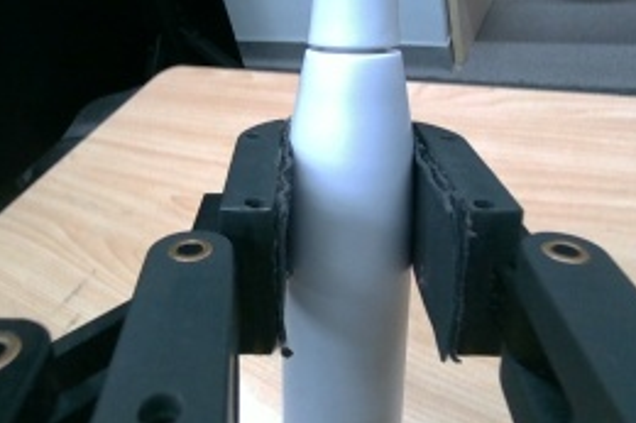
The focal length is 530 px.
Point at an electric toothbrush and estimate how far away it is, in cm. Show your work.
Position in the image: (348, 194)
Endpoints: (289, 130), (412, 134)
Size in pixels = √((412 − 289)² + (134 − 130)²) = 123 px
Actual size ≈ 2.2 cm
Distance from the camera = focal length × actual size / size in pixels = 530 × 2.2 / 123 = 9.5 cm
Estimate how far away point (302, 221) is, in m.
0.094
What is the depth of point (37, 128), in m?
1.167
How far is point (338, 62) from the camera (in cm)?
8.9
